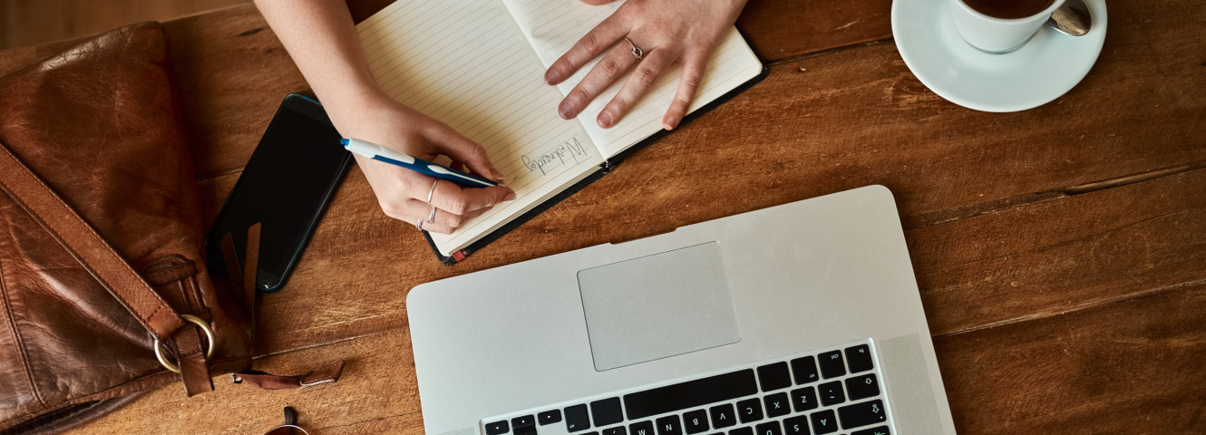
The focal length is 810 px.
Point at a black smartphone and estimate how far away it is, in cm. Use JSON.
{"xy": [282, 190], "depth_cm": 62.1}
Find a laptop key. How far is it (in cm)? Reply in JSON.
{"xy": [690, 394], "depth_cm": 57.4}
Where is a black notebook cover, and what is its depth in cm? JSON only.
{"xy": [588, 179], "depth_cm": 61.7}
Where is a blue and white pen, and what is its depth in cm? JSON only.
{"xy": [413, 163], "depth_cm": 52.3}
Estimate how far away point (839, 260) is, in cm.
58.5
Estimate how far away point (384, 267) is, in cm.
61.8
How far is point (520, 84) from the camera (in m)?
0.62
